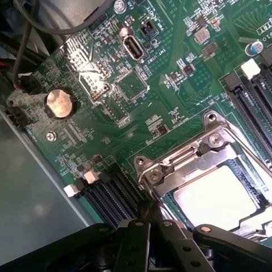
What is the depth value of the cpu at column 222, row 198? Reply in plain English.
6 in, roughly.
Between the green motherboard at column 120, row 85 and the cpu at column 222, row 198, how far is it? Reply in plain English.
Best guess: 4 in.
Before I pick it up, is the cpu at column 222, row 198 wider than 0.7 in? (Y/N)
Y
